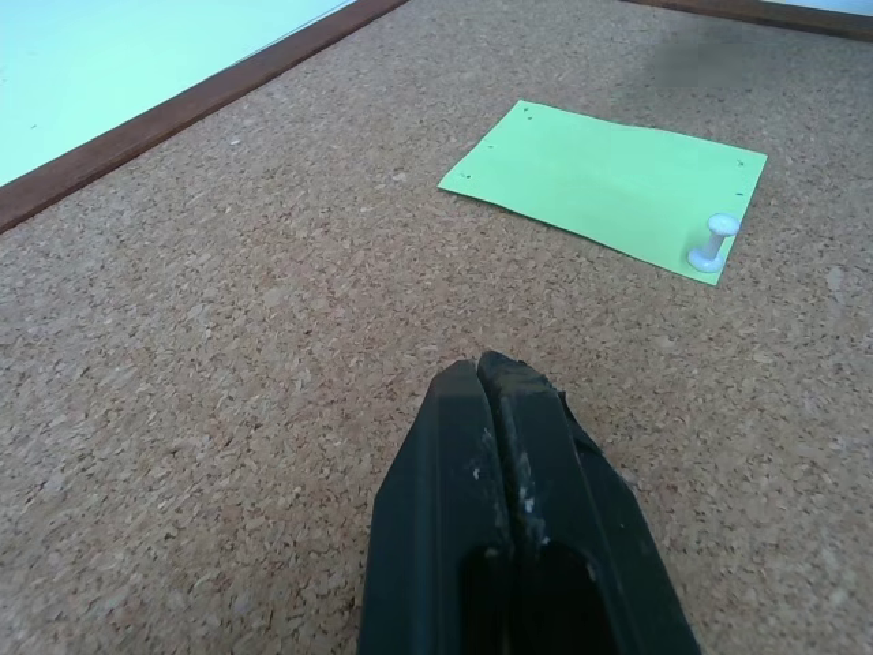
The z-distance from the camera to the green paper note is 14.4 centimetres.
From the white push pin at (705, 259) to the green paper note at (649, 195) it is 2.8 centimetres.
